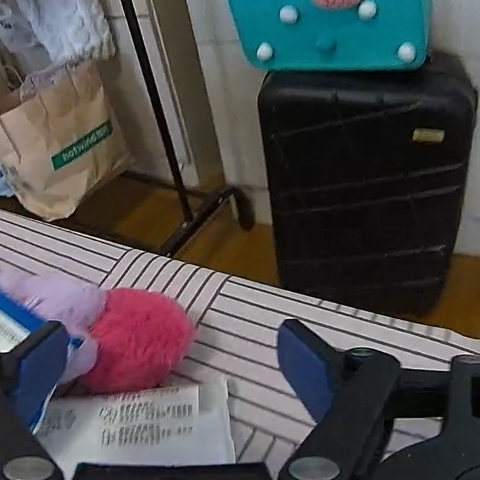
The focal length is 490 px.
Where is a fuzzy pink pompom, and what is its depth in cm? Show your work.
Location: (141, 332)
Opposite edges: (131, 390), (149, 292)
Span in the image = sqrt((149 - 131)^2 + (390 - 292)^2) = 100 px
Actual span ≈ 4.6 cm
Depth = focal length * actual span / span in the image = 490 * 4.6 / 100 = 22.5 cm
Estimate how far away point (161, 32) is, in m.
1.153
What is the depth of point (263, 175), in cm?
114.0
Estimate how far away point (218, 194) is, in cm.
115.7
